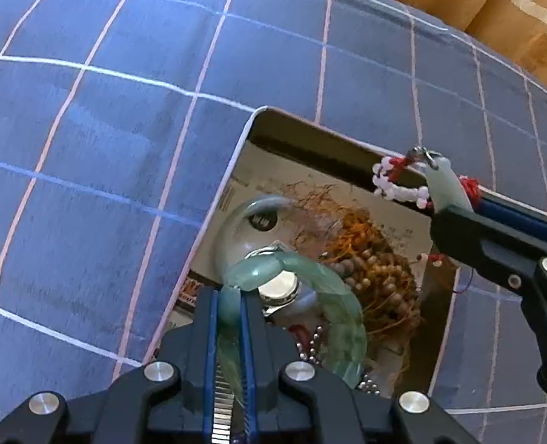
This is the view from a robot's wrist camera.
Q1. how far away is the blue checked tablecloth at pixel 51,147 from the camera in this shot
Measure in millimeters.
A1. 214 mm from the camera.

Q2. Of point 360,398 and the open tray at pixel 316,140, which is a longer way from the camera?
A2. The open tray at pixel 316,140, it's more distant.

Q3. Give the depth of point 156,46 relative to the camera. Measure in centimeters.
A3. Roughly 25.7 cm.

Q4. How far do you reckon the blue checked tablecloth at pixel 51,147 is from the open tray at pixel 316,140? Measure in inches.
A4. Looks like 6.9 in.

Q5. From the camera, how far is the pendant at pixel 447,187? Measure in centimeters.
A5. 12.5 cm, roughly.

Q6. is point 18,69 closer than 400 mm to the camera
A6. yes

